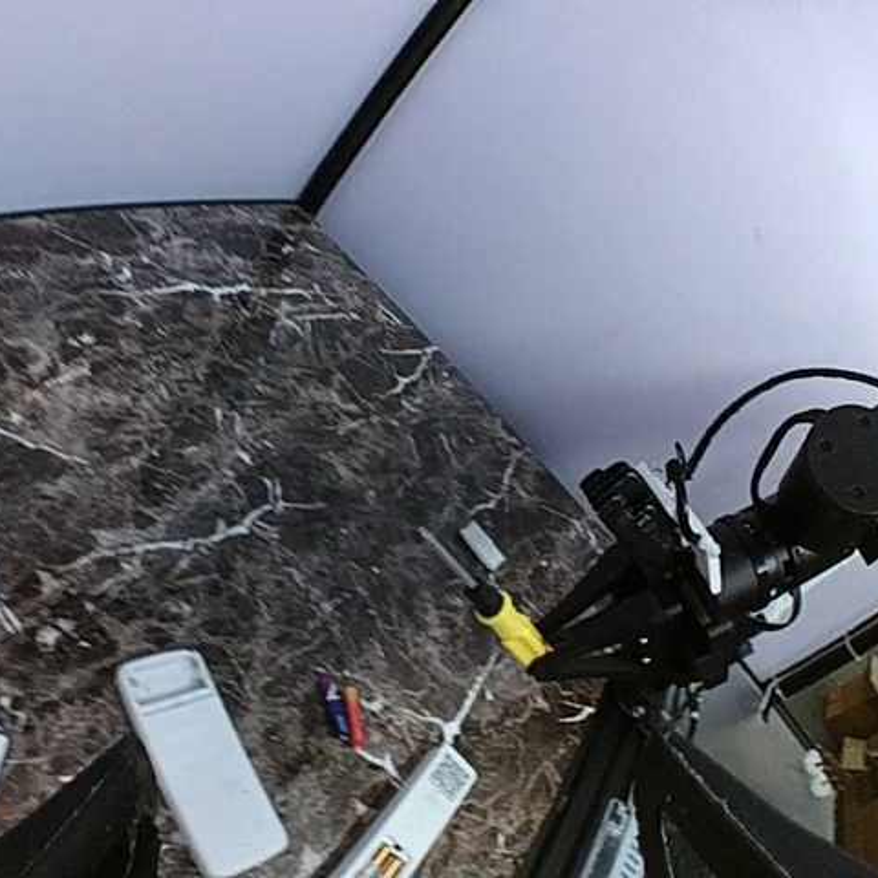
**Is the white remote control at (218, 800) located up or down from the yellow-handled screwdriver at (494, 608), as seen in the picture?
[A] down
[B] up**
A

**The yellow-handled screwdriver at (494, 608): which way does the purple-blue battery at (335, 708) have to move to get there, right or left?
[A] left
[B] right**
B

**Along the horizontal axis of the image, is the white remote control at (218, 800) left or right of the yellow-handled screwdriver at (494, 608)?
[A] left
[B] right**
A

